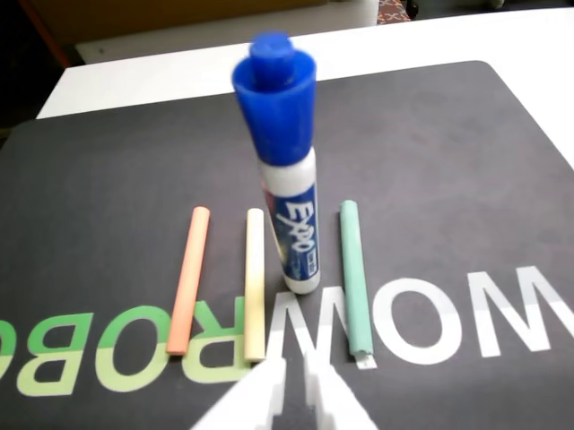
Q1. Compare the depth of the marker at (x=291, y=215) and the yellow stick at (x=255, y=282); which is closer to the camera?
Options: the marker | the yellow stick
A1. the marker

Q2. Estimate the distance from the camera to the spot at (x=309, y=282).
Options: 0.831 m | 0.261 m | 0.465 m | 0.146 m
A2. 0.146 m

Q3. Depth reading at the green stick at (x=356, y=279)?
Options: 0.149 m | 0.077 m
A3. 0.149 m

